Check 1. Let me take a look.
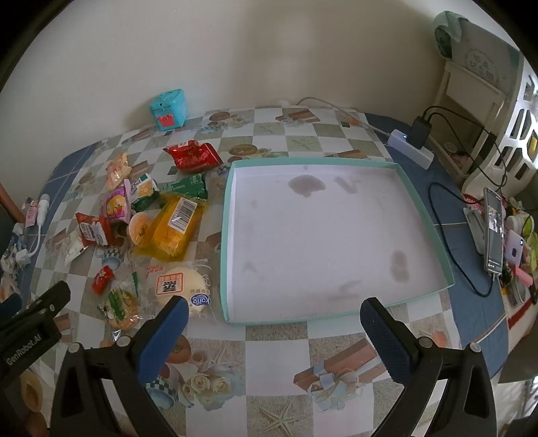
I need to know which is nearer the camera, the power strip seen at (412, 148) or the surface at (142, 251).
the surface at (142, 251)
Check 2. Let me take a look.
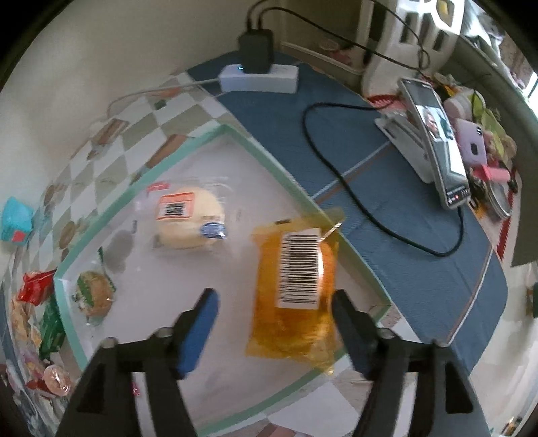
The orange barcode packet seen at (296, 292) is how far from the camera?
approx. 0.116 m
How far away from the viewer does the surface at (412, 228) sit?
approx. 0.180 m
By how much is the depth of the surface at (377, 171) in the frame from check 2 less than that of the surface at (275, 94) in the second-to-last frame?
0.244 m
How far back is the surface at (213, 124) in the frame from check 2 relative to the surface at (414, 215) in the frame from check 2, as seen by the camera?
approx. 0.044 m
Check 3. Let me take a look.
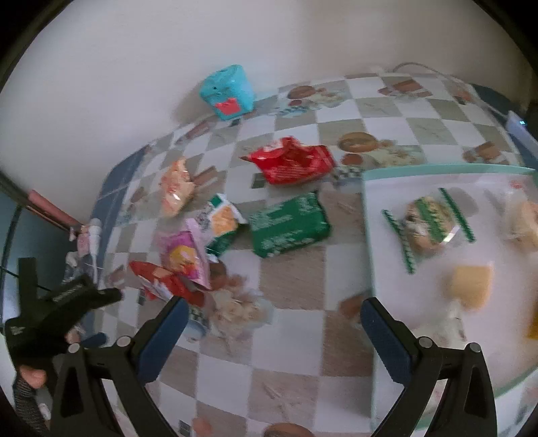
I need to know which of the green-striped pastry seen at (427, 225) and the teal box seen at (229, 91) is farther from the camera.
the teal box
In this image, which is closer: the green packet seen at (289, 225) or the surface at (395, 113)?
the green packet seen at (289, 225)
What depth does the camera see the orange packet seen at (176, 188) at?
approx. 0.263 m
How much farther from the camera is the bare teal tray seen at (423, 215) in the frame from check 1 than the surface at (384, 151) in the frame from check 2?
0.049 m
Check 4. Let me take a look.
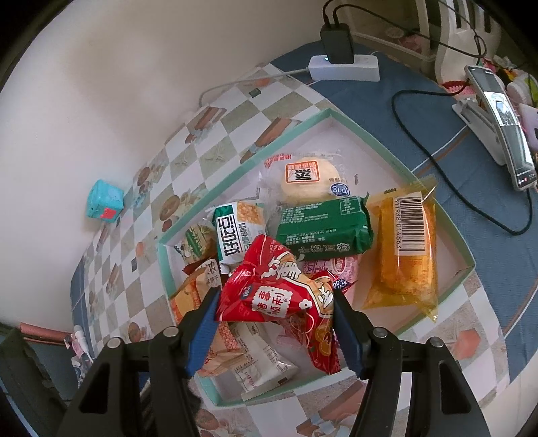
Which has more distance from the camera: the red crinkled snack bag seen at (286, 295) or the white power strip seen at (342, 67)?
the white power strip
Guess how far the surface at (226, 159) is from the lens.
approx. 0.291 m
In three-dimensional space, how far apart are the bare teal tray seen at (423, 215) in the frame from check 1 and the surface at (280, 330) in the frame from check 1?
approx. 0.270 m
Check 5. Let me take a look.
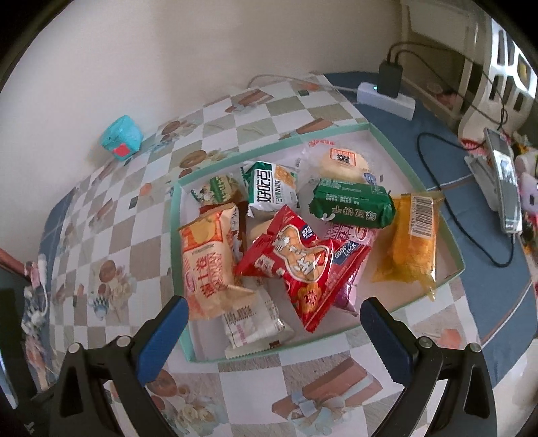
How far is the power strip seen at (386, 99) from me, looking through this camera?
approx. 0.275 m
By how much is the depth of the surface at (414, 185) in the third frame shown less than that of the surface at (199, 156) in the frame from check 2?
0.029 m
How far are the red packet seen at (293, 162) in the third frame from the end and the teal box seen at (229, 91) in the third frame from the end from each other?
approx. 0.221 m
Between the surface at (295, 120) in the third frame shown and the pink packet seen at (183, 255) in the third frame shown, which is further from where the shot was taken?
the surface at (295, 120) in the third frame shown
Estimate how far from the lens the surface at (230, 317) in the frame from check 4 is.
approx. 0.094 m
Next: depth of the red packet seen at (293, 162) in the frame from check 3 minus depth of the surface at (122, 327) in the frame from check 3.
approx. -0.065 m
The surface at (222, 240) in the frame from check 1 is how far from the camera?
approx. 0.230 m
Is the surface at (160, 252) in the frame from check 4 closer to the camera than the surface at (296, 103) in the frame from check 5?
yes
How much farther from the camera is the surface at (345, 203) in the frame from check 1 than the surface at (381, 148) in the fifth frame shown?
0.052 m
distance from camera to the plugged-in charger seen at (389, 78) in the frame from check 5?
approx. 0.236 m
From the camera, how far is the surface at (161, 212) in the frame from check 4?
approx. 0.329 m
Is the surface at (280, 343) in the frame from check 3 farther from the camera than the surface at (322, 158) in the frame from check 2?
no
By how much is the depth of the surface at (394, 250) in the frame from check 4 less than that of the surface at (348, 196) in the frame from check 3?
0.077 m
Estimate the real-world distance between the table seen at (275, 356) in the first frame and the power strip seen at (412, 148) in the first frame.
approx. 0.476 m
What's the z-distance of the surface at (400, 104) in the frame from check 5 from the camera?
approx. 0.265 m
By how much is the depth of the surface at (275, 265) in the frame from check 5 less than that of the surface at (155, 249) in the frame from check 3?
0.150 m
